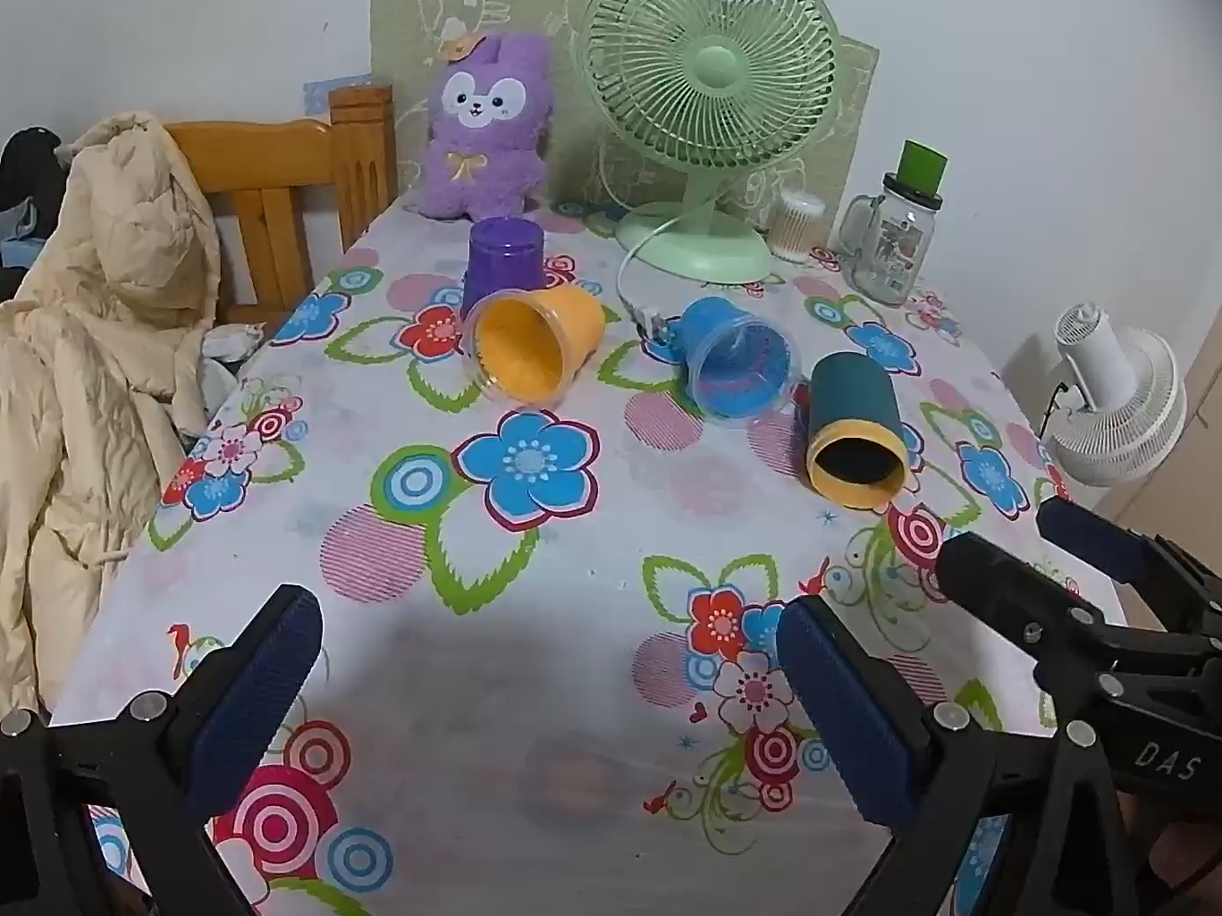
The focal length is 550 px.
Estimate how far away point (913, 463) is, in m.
0.346
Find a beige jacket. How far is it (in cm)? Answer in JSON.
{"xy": [119, 355], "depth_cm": 45.6}
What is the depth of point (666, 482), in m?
0.320
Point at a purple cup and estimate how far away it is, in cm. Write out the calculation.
Location: (506, 246)
Edges: (467, 267), (543, 267)
Span in the image = 543 - 467 = 76 px
Actual span: about 5.4 cm
Depth = focal length * actual span / span in the image = 550 * 5.4 / 76 = 39.1 cm
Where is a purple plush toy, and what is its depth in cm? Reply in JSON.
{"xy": [492, 101], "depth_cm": 49.3}
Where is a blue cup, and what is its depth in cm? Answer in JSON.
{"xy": [745, 367], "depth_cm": 37.9}
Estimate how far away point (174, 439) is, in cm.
44.1
